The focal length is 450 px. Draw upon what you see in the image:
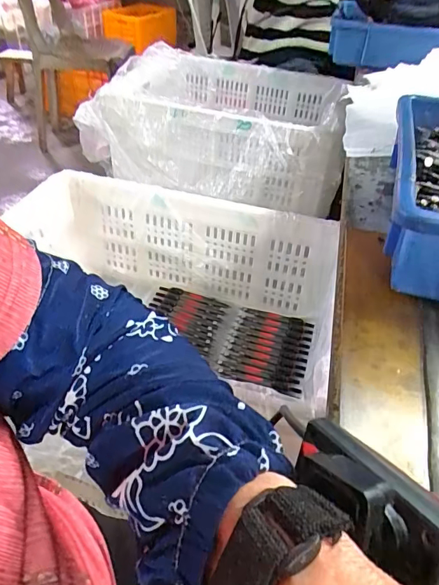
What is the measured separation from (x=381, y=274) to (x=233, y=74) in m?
0.82

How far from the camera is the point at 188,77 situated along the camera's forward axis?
3.618 ft

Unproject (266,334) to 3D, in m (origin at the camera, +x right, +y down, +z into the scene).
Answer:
(0.077, 0.068, 0.746)

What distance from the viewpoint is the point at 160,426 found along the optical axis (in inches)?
7.41

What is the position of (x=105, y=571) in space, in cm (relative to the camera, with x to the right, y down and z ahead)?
(-7.7, 18.8, 30.6)

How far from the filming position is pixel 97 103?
0.90 meters

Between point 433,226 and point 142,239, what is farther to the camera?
point 142,239

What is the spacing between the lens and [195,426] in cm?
17.9

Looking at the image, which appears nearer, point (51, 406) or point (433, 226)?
point (51, 406)

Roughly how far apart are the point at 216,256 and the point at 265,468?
0.59 metres

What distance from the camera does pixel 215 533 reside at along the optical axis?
0.501ft

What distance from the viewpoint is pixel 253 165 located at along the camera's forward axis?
2.814ft

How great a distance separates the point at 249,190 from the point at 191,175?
0.13 meters

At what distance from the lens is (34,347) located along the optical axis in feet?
0.75

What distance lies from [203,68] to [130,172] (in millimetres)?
380

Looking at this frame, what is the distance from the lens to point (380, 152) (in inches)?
20.42

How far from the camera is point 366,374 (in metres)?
0.29

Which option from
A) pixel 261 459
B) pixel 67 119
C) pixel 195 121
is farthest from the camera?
pixel 67 119

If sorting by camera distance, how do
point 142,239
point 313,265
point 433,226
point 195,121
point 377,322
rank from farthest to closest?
point 195,121, point 142,239, point 313,265, point 377,322, point 433,226

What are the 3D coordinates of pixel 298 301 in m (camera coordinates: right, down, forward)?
(0.129, 0.014, 0.747)

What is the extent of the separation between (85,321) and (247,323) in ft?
1.75

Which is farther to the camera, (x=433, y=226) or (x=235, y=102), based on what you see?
(x=235, y=102)

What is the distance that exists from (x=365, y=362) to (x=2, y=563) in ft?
0.74
